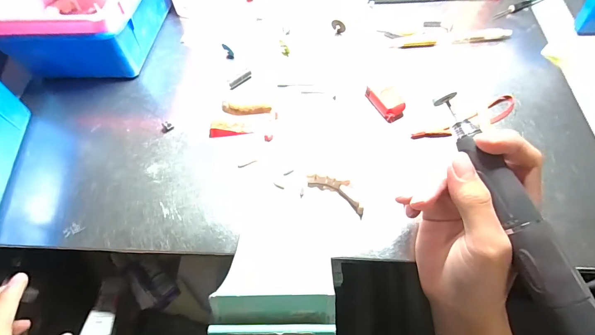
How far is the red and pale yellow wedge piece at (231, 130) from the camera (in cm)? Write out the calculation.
Opposite edges: (209, 131), (252, 127)
Actual span ≈ 4.4 cm
Apparent span = √((252 - 209)² + (131 - 127)²) = 43 px
Focal length ≈ 320 px
Depth = focal length × actual span / apparent span = 320 × 4.4 / 43 = 32.7 cm
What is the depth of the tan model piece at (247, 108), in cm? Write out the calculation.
Opposite edges: (221, 108), (271, 110)
Actual span ≈ 5.4 cm
Apparent span = √((271 - 221)² + (110 - 108)²) = 50 px
Depth = focal length × actual span / apparent span = 320 × 5.4 / 50 = 34.6 cm
